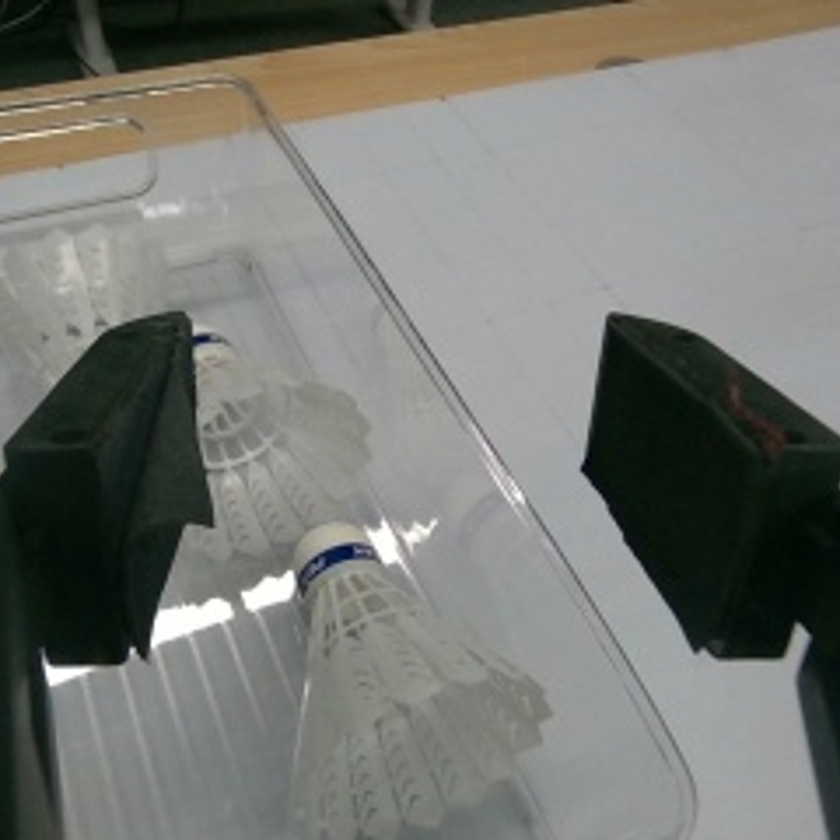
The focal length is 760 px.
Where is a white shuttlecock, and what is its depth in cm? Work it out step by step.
Position in the image: (425, 712)
Edge pixels: (309, 680), (533, 680)
Size in the image = 533 - 309 = 224 px
Real size ≈ 5.0 cm
Depth = focal length × real size / size in the image = 760 × 5.0 / 224 = 17.0 cm
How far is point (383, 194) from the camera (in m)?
0.351
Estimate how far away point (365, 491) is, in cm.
25.5
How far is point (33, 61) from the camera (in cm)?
151.0
